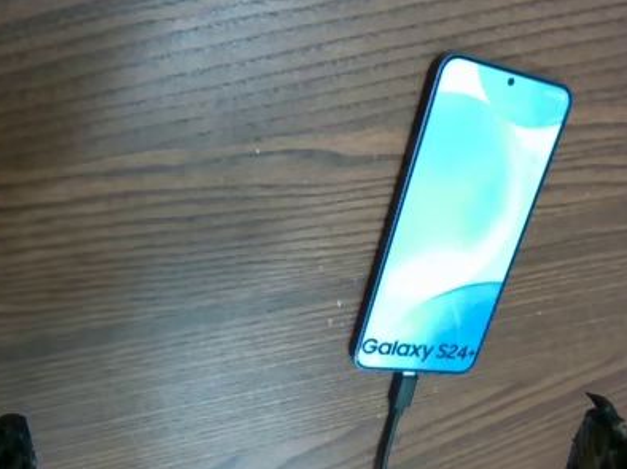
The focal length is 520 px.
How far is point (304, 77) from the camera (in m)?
0.22
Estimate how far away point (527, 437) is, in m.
0.34
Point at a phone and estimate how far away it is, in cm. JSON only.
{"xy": [494, 110], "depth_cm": 23.6}
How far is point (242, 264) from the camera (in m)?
0.24
